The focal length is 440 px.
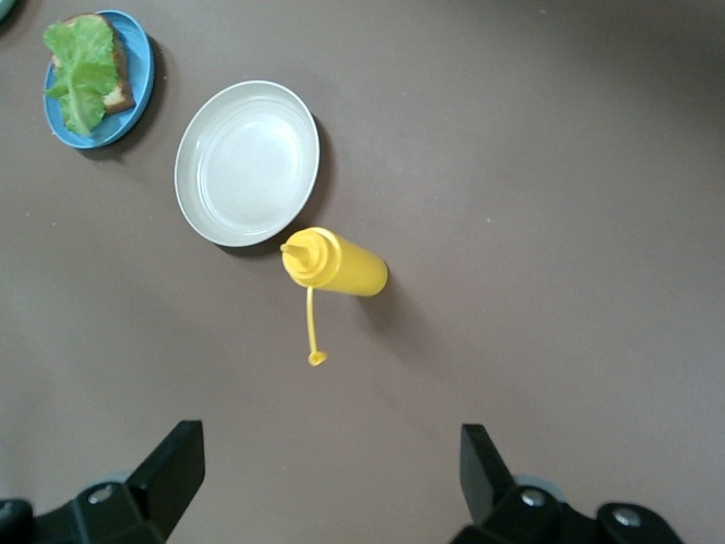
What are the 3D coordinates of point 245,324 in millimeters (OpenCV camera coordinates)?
(-141, 60, 516)

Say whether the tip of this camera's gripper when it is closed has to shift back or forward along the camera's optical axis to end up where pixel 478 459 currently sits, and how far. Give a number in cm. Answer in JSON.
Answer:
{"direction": "back", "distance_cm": 4.1}

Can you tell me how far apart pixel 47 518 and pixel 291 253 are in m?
0.230

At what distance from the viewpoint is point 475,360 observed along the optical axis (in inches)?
16.65

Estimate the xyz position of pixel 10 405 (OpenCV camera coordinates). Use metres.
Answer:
(-0.517, 0.192, 0.634)

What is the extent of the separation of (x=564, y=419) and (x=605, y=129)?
0.270 m

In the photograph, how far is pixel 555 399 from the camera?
15.61 inches

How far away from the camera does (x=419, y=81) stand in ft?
1.552

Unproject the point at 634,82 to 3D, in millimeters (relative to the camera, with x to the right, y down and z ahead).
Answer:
(250, -178, 402)

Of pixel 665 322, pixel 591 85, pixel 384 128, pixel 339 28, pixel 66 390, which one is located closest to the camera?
pixel 665 322

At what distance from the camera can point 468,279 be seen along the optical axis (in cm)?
43.3

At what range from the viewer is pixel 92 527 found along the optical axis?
9.5 cm

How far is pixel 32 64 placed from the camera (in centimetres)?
69.6

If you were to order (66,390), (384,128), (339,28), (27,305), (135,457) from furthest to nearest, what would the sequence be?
(27,305)
(66,390)
(135,457)
(339,28)
(384,128)

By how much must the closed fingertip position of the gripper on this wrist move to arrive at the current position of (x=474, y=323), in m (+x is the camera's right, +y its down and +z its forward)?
(0.117, -0.011, 0.263)

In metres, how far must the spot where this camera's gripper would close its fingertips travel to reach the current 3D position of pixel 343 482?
0.332

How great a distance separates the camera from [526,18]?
44.1 cm

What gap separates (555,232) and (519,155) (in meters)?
0.084

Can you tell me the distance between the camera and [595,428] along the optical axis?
1.259 feet

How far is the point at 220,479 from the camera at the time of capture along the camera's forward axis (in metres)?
0.506

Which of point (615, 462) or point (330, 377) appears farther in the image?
point (330, 377)

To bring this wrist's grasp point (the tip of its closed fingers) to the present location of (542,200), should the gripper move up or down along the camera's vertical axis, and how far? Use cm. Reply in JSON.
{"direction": "up", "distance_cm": 13.1}

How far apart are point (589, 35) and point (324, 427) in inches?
18.73

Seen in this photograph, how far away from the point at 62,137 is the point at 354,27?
442mm

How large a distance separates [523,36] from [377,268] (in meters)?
0.278

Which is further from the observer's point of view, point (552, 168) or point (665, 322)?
point (552, 168)

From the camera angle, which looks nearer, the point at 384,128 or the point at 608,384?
the point at 608,384
